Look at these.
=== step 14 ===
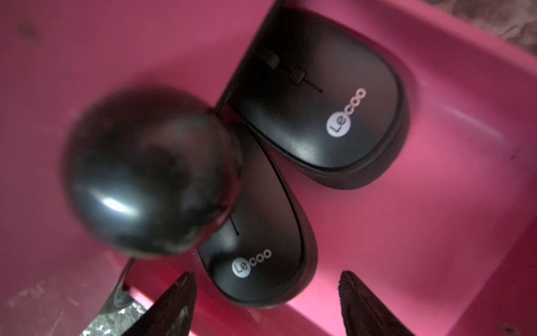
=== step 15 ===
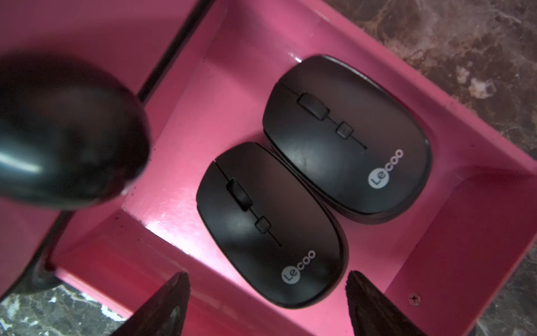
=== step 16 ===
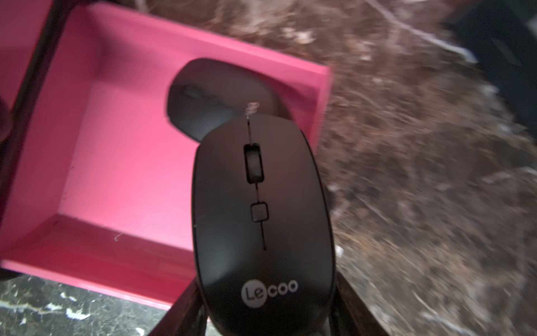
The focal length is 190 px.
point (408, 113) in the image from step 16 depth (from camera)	16.3 cm
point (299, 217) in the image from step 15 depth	9.6 cm
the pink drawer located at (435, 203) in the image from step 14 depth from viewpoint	11.0 cm
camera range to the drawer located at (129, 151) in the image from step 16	15.6 cm
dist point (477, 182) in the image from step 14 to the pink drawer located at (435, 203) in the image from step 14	2.3 cm
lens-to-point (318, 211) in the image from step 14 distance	12.4 cm
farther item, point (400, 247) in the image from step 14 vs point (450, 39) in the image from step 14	point (400, 247) in the image from step 14
